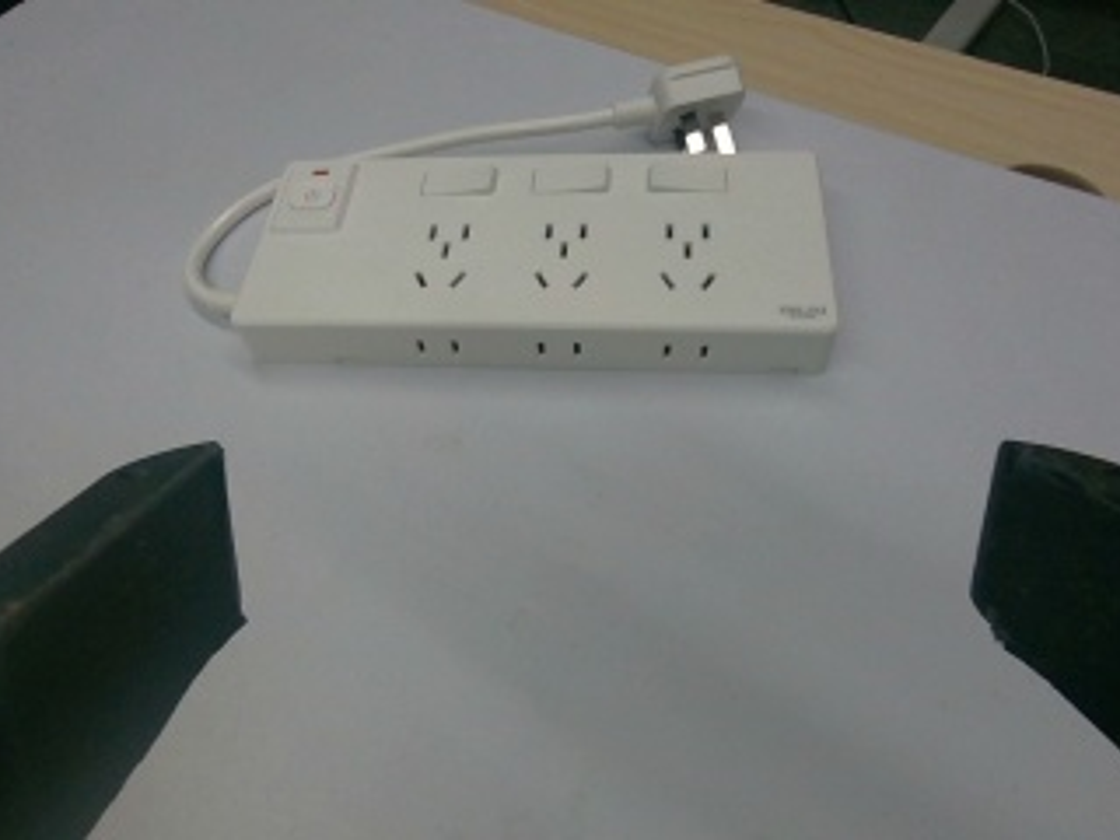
> Longest side of the power strip @ (572, 260) — how long? Report lengths in centimetres.
~21.0 cm
> The power strip @ (572, 260) is how far from the camera? Report lengths in centimetres.
~27.2 cm
